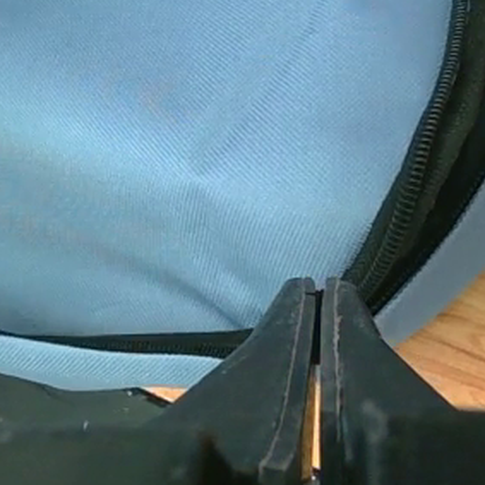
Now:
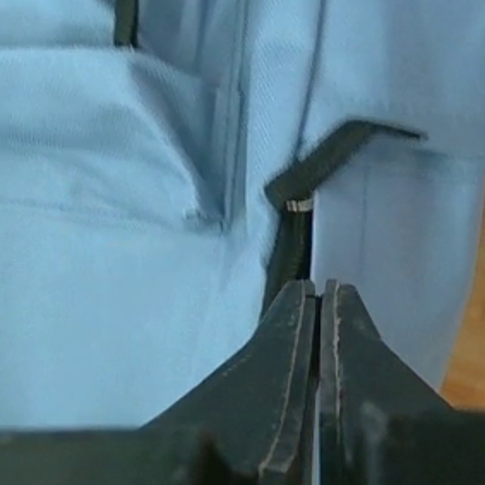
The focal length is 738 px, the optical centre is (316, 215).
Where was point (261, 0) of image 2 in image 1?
out of view
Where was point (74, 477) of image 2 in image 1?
on the gripper
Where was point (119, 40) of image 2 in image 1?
out of view
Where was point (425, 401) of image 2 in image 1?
on the gripper
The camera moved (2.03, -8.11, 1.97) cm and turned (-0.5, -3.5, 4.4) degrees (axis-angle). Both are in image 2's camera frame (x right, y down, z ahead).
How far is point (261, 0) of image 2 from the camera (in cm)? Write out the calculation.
Match in image 1: out of view, so can't triangulate
Depth by eye ≈ 20.4 cm
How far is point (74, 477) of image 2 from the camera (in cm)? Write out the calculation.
Match in image 1: it moves with the camera, so can't triangulate
Depth by eye ≈ 3.3 cm
